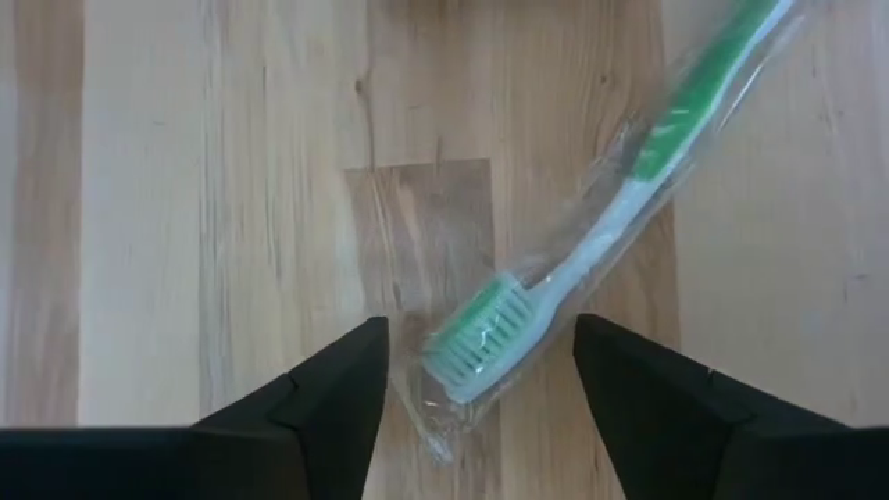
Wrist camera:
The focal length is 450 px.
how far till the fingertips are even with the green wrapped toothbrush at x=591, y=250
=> 0.7 cm
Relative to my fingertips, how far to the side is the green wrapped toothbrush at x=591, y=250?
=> 2.5 cm right
